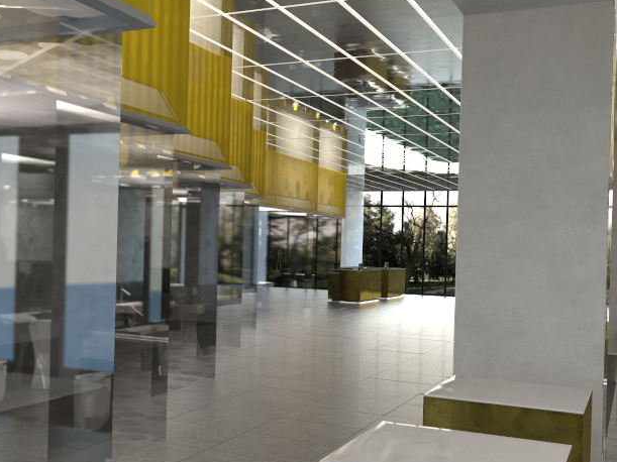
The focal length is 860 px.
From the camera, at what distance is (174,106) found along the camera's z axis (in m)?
10.5

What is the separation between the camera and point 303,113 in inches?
891

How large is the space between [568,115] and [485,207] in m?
1.37

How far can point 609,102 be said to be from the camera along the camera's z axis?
10779 millimetres

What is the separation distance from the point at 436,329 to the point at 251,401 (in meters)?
15.8

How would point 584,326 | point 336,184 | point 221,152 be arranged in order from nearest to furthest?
point 584,326 → point 221,152 → point 336,184

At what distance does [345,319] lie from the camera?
3112cm

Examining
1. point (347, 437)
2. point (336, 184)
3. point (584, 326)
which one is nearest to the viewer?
point (584, 326)

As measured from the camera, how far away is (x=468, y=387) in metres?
8.80

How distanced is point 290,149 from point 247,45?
54.1 feet

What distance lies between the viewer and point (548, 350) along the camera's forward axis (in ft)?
35.7

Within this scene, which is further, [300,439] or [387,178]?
[387,178]

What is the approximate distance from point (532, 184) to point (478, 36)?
6.28ft

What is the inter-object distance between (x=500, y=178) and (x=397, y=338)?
47.6ft

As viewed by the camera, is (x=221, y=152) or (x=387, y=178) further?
(x=387, y=178)

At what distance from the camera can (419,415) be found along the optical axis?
533 inches

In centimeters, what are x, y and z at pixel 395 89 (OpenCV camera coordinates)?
(177, -303, 1936)

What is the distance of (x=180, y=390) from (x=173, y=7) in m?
6.62

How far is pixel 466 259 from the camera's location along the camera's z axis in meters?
11.2

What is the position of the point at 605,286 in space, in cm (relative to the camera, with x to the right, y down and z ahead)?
(326, 64, 1073)

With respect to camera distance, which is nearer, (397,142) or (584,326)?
(584,326)

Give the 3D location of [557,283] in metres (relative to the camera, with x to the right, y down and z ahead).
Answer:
(2.80, 0.62, 10.89)

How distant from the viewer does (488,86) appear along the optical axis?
1119cm
